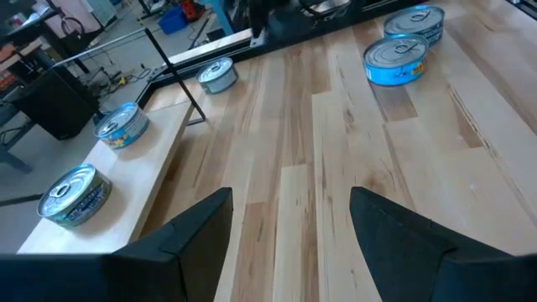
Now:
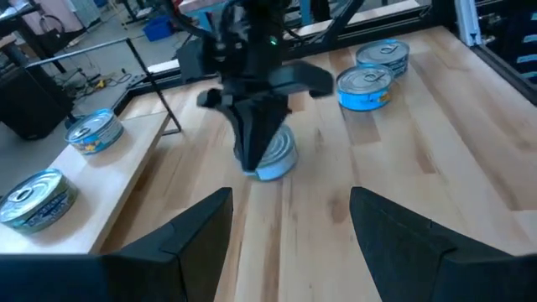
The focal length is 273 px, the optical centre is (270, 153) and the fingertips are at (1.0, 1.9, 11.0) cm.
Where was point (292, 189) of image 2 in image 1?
[324, 171]
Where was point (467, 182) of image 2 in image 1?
[523, 154]
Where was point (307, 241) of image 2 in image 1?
[345, 223]
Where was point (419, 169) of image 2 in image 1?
[464, 143]
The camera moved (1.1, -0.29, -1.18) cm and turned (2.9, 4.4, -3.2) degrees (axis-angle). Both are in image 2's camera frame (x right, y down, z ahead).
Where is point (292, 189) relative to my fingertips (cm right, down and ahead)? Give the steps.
Same point in image 1: (324, 171)
Lens distortion: small
With the camera's turn undone = (324, 171) rotated by (-2.9, -4.4, 3.2) degrees = (301, 187)
Disparity in x = 301 - 292 = 9 px, too small to triangulate
Depth by eye ~ 34.2 cm
Right of the camera = (x - centre x) * depth / focal length = (292 - 270) * 34.2 / 273 = 2.8 cm
Down from the camera = (y - centre y) * depth / focal length = (189 - 153) * 34.2 / 273 = 4.5 cm
Offset = (right, down, depth) - fingertips = (2.8, 4.5, 34.2) - (1.0, 1.9, 11.0) = (1.8, 2.6, 23.2) cm
If I closed now, would that point be between the fingertips? no
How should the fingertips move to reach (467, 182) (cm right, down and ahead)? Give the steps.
Same point in image 1: (523, 154)
Lens distortion: small
With the camera's turn undone = (523, 154) rotated by (-2.9, -4.4, 3.2) degrees = (486, 180)
Disparity in x = 486 - 467 = 19 px
Pixels from centre = 486 - 270 = 216 px
Depth = (focal length * move right - pixels from centre * move ahead) / disparity = (273 * 1.1 - 216 * (-1.18)) / 19 = (300.3 - (-254.88)) / 19 = 555.18 / 19 = 29.2 cm
Right of the camera ~ 21.4 cm
Down from the camera ~ 3.1 cm
Offset = (right, down, depth) - fingertips = (21.4, 3.1, 29.2) - (1.0, 1.9, 11.0) = (20.4, 1.2, 18.2) cm
If I closed now, would that point be between the fingertips? no
